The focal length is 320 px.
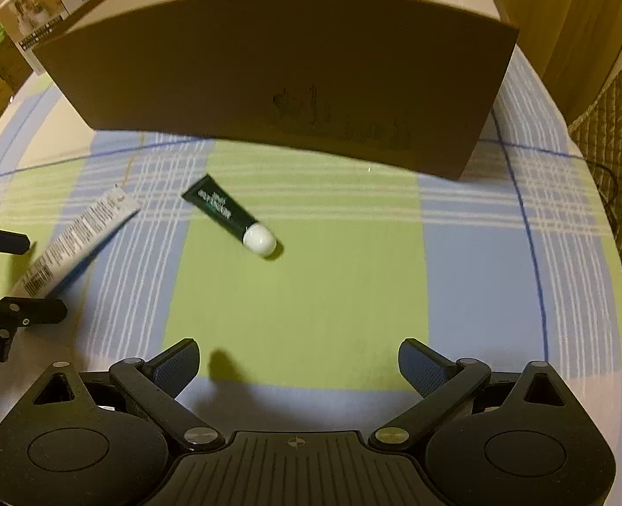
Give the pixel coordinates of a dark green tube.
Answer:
[227, 216]

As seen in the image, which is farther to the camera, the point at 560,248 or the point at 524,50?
the point at 524,50

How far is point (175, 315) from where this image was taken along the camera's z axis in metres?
0.17

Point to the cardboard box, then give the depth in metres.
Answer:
[279, 79], 0.159 metres

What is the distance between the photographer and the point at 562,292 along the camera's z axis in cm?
15.4

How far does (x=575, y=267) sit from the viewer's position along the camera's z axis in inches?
6.26

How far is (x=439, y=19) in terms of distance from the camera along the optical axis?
0.324 ft

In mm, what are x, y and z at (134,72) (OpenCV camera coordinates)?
(-115, -123, 171)

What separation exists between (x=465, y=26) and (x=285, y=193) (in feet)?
0.46

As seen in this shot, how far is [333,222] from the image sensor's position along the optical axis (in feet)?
0.61

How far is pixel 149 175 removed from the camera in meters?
0.22

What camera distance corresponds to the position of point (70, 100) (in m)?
0.21

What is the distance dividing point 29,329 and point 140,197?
137mm

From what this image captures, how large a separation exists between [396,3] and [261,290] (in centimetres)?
15.4

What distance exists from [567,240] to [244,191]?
216 millimetres

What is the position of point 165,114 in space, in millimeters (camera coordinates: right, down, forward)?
(-106, -104, 211)

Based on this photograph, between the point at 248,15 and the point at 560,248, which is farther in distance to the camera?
the point at 560,248

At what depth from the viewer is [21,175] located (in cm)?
24.9

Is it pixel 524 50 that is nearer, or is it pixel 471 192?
pixel 471 192
